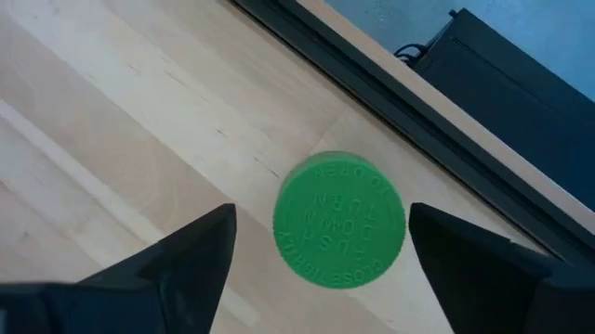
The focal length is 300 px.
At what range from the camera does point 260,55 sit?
7.54 inches

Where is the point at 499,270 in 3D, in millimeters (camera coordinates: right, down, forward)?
(45, 23, 67)

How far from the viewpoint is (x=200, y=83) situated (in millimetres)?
195

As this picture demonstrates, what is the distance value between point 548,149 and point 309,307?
7.03 inches

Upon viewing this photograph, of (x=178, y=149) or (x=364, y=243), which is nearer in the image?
(x=364, y=243)

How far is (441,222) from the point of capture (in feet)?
0.289

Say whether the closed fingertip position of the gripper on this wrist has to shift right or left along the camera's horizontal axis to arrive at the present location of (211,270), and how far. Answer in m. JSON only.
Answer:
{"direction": "left", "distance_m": 0.034}

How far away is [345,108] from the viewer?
18.9 cm

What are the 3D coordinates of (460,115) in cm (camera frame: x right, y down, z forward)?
(9.2, -2.9, 16.9)

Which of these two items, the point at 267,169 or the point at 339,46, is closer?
the point at 339,46

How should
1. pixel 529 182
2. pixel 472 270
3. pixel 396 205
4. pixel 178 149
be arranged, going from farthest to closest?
pixel 178 149 → pixel 529 182 → pixel 396 205 → pixel 472 270

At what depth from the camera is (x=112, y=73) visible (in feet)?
0.653

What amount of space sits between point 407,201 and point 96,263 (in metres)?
0.212

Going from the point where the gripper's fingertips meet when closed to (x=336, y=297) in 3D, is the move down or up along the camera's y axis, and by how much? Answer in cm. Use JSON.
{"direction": "down", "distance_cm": 6.7}

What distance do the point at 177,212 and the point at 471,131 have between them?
7.37 inches

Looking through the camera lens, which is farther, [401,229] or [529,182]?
[529,182]

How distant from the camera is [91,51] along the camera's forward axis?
19.9 centimetres

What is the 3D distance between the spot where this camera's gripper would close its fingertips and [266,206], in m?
0.092

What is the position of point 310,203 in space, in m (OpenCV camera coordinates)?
(0.004, 0.012, 0.099)

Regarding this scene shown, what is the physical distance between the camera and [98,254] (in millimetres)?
205

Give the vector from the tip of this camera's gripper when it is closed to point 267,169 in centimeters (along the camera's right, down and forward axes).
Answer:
(-3.0, -1.7, 8.6)

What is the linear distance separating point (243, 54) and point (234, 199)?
0.308 feet

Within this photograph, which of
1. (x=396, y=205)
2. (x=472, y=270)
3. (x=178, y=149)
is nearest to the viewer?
(x=472, y=270)

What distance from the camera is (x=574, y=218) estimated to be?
0.553ft

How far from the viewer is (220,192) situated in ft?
0.648

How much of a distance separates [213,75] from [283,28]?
0.177 feet
